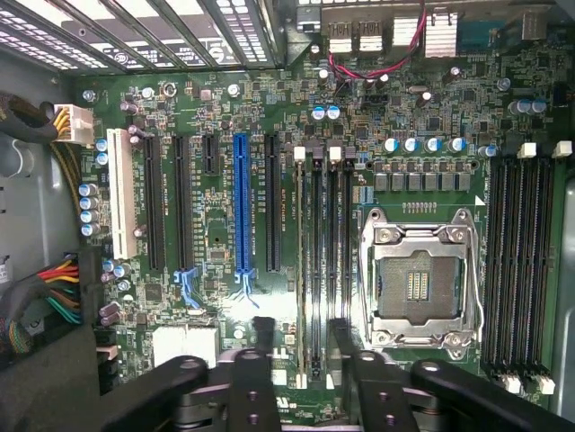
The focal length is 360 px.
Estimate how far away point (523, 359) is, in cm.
23.3
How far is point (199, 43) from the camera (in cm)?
19.1
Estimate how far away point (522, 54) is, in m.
0.218
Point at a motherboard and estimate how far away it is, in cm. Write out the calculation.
Location: (298, 195)
Edges: (103, 255), (561, 217)
Size in the image = sqrt((561 - 103)^2 + (255 - 217)^2) = 460 px
True size ≈ 30.7 cm
Depth = focal length * true size / size in the image = 360 * 30.7 / 460 = 24.0 cm
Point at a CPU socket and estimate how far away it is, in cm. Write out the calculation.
Location: (418, 267)
Edges: (421, 223), (421, 347)
Size in the image = 347 - 223 = 124 px
True size ≈ 8.4 cm
Depth = focal length * true size / size in the image = 360 * 8.4 / 124 = 24.4 cm
